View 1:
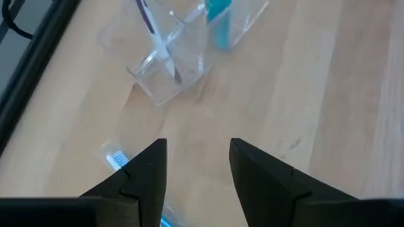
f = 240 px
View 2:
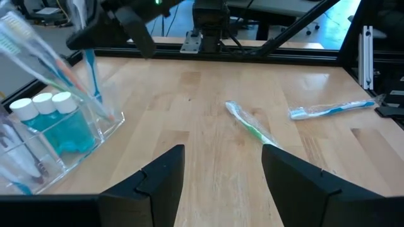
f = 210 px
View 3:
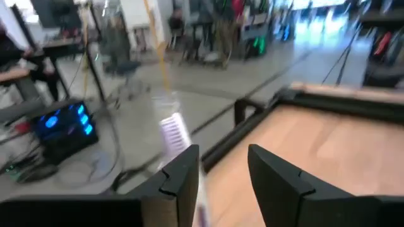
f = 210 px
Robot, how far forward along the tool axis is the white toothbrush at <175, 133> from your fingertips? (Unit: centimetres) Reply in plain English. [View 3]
The forward offset of the white toothbrush at <175, 133> from the gripper's fingertips along the approach axis is 1.9cm.

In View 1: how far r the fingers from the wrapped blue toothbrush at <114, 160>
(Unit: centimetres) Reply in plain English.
The straight-line distance between the gripper tips and the wrapped blue toothbrush at <114, 160> is 14.0cm.

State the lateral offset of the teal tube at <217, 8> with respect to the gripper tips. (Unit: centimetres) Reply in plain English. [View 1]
To line the gripper up with the teal tube at <217, 8>, it needs to move 2.4cm right.

